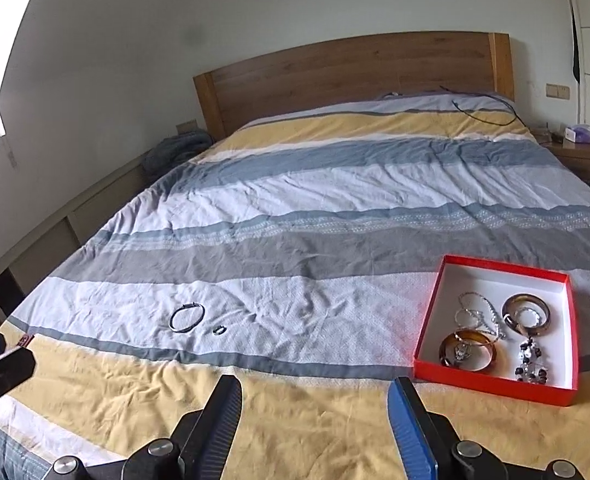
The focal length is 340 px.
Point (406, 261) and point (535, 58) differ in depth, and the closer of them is point (406, 261).
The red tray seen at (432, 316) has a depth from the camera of 42.0 centimetres.
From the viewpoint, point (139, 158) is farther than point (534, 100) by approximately 55.9 centimetres.
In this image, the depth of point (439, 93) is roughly 152.2 centimetres.
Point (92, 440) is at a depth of 36.1 centimetres.
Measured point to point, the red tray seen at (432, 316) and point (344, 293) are 15.0 centimetres apart.
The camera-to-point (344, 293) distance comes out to 52.4 centimetres.
